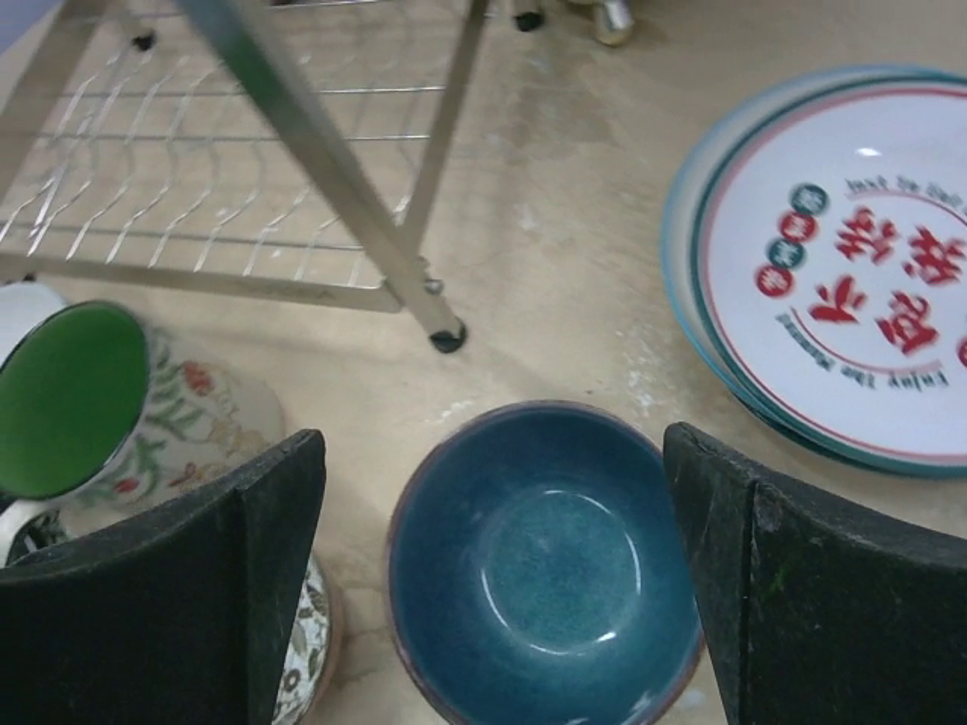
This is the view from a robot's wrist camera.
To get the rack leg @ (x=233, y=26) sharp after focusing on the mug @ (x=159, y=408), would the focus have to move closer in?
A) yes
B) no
A) yes
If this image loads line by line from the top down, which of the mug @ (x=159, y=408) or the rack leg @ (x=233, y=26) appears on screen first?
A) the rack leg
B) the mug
A) the rack leg
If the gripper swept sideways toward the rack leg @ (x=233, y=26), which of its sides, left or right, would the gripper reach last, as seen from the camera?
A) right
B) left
B) left
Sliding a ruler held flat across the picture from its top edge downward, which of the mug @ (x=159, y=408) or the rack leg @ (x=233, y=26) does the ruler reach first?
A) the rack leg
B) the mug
A) the rack leg
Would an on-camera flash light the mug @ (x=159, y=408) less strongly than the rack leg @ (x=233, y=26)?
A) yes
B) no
A) yes
